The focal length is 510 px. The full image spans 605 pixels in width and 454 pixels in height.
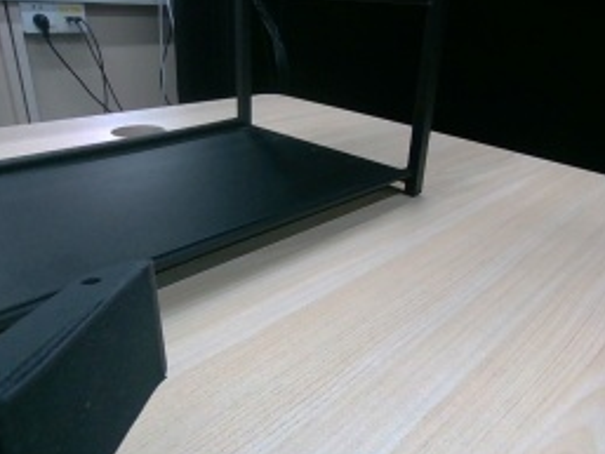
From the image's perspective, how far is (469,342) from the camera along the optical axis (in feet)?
0.700

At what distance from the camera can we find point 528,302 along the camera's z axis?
0.803 feet

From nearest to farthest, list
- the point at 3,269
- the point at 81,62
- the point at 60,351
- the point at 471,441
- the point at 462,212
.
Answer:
the point at 60,351 → the point at 471,441 → the point at 3,269 → the point at 462,212 → the point at 81,62

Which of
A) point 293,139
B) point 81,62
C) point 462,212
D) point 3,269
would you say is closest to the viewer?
point 3,269

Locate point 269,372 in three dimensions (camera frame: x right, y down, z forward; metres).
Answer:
(-0.012, 0.055, 0.196)

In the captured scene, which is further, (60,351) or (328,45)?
(328,45)

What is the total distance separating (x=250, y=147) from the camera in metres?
0.446

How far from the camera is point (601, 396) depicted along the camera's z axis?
0.600ft

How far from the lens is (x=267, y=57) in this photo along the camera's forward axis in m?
1.410

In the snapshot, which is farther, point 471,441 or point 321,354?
point 321,354

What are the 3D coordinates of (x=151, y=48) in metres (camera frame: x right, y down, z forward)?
(-0.511, -0.615, 1.840)

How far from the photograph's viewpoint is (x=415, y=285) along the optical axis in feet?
0.844

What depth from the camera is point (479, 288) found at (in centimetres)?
25.5

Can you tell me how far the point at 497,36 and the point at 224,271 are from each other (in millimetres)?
975

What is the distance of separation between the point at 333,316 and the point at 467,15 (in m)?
1.035

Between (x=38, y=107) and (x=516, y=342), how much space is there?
174.8 centimetres

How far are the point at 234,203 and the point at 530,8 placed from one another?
0.897 m

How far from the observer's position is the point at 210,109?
2.006ft

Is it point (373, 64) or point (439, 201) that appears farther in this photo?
point (373, 64)

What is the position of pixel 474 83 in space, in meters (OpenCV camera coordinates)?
(0.378, -0.316, 1.093)

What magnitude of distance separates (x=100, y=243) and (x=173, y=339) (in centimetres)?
9.1

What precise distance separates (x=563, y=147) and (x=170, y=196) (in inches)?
34.46

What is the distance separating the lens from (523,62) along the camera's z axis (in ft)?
3.258
